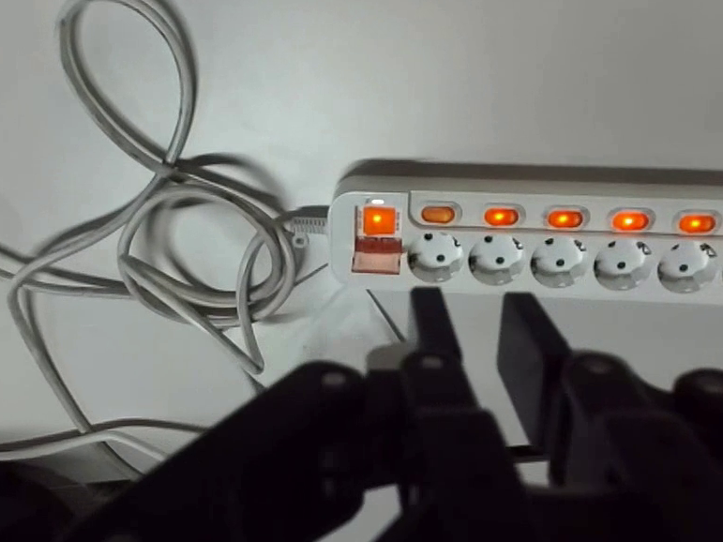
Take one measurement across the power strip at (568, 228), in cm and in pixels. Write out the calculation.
True span ≈ 8.0 cm
Endpoints: (566, 297), (570, 182)
Span in pixels = √((570 - 566)² + (297 - 182)²) = 115 px
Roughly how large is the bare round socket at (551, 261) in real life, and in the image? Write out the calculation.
True span ≈ 3.7 cm
Endpoints: (531, 261), (585, 261)
Span in pixels = 585 - 531 = 54 px
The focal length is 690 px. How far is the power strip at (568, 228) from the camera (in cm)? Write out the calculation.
Distance from the camera = focal length × true span / span in pixels = 690 × 8.0 / 115 = 48.0 cm
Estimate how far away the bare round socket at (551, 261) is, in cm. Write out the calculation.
Distance from the camera = focal length × true span / span in pixels = 690 × 3.7 / 54 = 47.3 cm
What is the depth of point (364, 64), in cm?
46.1
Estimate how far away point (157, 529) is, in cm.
8.6
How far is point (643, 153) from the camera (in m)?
0.471
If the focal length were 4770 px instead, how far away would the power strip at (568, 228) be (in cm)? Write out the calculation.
Distance from the camera = focal length × true span / span in pixels = 4770 × 8.0 / 115 = 331.8 cm
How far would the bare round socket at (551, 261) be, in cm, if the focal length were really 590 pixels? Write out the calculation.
Distance from the camera = focal length × true span / span in pixels = 590 × 3.7 / 54 = 40.4 cm
